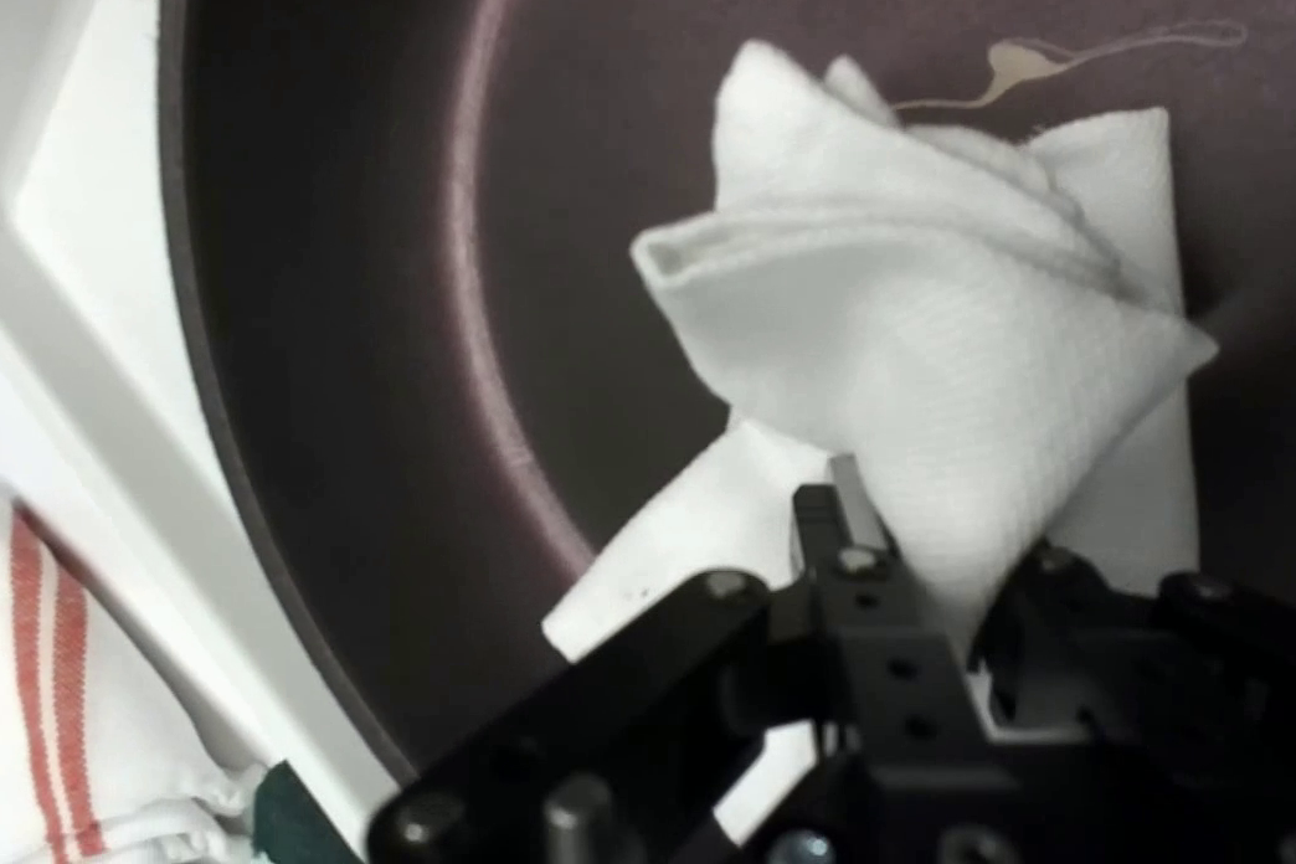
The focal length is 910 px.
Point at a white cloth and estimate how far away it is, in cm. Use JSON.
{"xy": [918, 288], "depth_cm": 13.7}
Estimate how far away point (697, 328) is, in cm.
15.9
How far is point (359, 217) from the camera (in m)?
0.23
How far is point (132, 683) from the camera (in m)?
0.33
